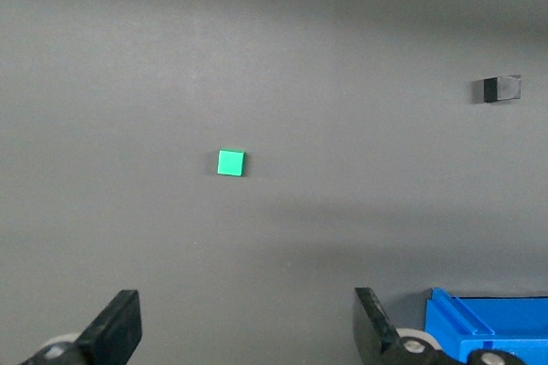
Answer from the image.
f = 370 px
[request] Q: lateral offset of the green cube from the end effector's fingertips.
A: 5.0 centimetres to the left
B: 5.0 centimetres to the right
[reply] A
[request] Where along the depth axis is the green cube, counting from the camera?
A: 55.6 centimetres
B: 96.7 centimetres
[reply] A
